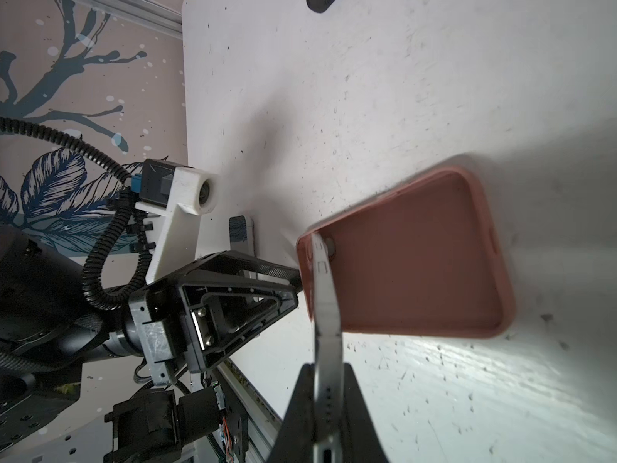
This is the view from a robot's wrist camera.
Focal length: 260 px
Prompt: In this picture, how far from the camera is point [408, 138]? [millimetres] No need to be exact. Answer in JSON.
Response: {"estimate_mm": 139}

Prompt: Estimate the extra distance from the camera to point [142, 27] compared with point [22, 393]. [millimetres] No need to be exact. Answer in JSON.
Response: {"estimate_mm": 460}

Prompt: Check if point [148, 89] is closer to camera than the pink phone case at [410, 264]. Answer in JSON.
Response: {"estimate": false}

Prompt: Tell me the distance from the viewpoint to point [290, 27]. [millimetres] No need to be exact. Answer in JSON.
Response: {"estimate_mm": 237}

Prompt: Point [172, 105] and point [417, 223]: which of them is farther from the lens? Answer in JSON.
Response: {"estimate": "point [172, 105]"}

